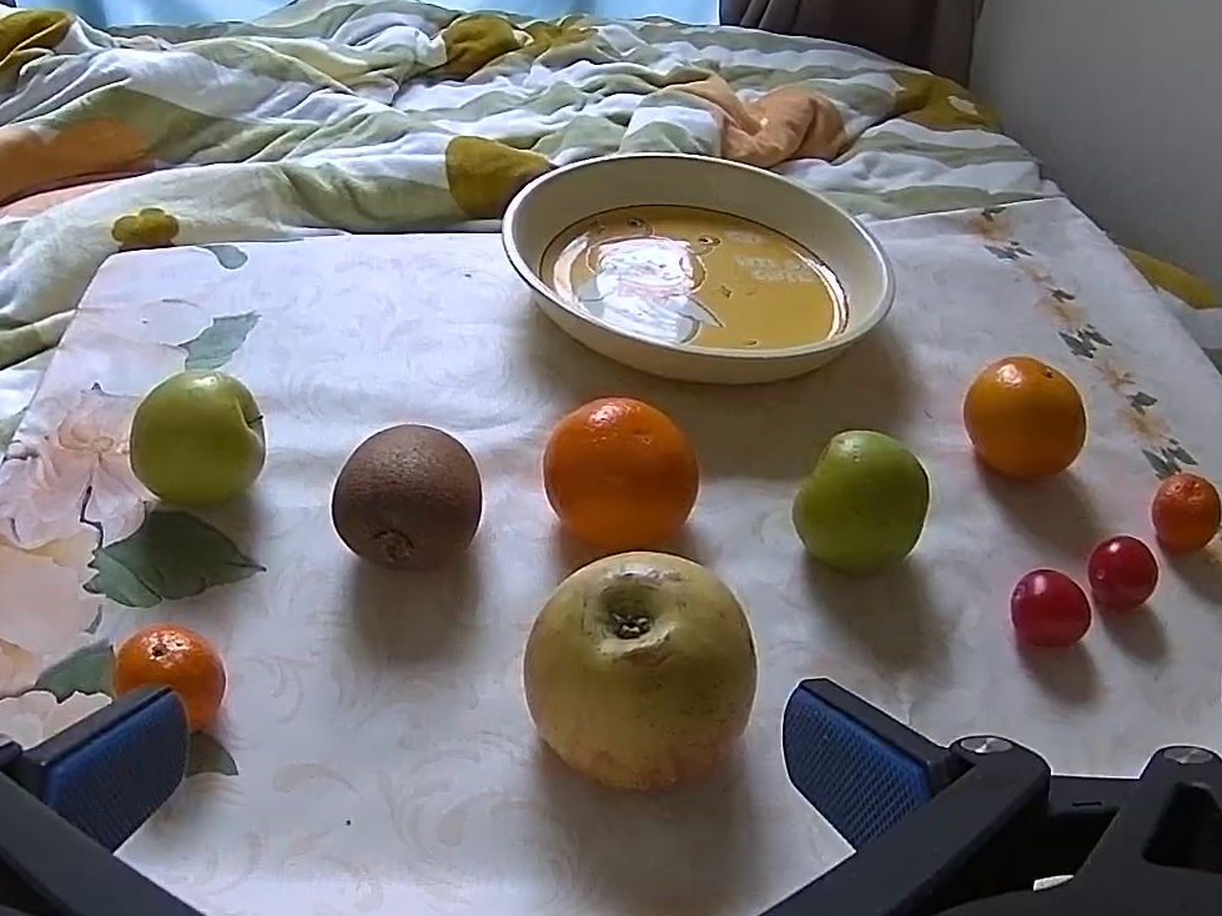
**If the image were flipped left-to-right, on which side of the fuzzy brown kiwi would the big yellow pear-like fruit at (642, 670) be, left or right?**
left

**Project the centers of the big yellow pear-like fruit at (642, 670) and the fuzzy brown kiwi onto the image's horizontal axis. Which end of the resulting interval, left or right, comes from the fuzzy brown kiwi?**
left

